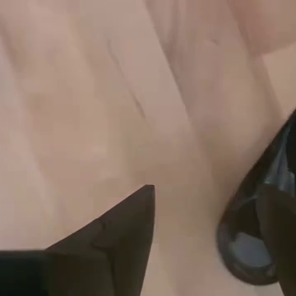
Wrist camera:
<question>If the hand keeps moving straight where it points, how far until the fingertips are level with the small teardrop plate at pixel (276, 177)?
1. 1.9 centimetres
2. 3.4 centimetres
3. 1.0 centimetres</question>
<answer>2.</answer>
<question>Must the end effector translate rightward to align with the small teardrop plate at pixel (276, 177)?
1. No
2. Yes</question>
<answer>2.</answer>
